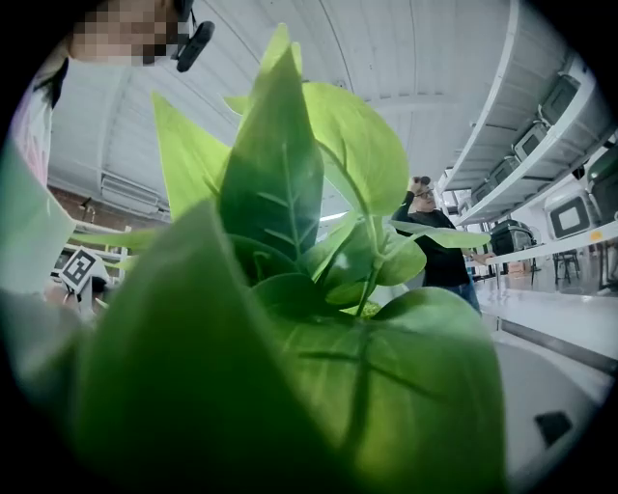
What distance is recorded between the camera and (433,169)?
2386 millimetres

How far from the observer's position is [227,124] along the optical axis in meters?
1.482

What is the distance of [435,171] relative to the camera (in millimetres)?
2415

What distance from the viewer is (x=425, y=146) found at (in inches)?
73.66

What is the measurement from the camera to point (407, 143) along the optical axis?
188.6cm

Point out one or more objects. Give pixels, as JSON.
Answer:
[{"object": "leaves", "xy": [289, 288]}]

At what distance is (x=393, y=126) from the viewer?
5.346ft
